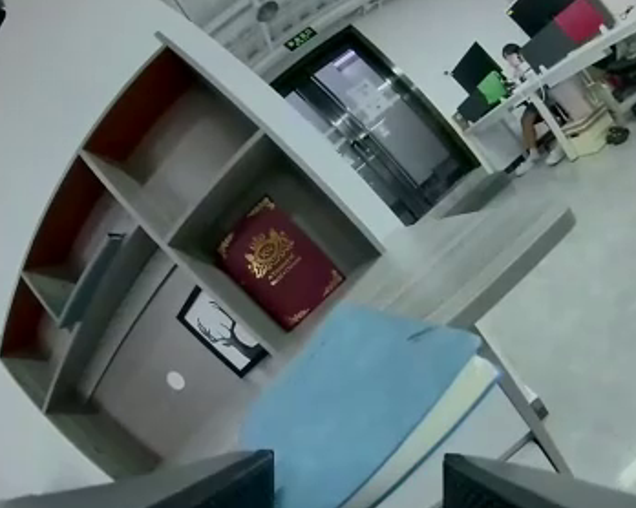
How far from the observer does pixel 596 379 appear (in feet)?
1.831

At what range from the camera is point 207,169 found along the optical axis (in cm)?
58.6

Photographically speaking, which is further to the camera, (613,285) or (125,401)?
(613,285)

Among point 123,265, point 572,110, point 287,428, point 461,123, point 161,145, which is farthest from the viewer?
point 461,123

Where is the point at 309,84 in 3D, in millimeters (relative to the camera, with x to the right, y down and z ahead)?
(-140, -2106, 3357)

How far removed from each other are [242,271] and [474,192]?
332.6 centimetres

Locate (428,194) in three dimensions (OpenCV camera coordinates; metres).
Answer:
(1.348, -0.781, 3.336)

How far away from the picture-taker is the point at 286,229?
53.5 cm

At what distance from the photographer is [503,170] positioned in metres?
3.082

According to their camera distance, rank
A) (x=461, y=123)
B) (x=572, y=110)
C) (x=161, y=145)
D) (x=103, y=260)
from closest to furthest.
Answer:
(x=103, y=260) < (x=161, y=145) < (x=572, y=110) < (x=461, y=123)

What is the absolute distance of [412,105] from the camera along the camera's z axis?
3.283 metres

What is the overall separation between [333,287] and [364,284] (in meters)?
0.173

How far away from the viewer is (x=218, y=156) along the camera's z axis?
58.4 centimetres

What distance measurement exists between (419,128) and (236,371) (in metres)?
3.575

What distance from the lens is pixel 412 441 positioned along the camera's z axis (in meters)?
0.065

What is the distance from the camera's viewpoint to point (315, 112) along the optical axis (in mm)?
3373

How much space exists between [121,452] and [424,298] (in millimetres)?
907

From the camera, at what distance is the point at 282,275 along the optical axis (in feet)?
1.768

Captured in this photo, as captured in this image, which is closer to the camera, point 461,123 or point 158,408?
point 158,408

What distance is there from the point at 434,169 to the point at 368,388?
3683 mm

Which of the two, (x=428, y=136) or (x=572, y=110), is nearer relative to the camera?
(x=572, y=110)

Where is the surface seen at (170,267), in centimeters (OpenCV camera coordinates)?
(-32.3, 2.0, 58.9)

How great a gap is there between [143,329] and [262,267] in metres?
0.354
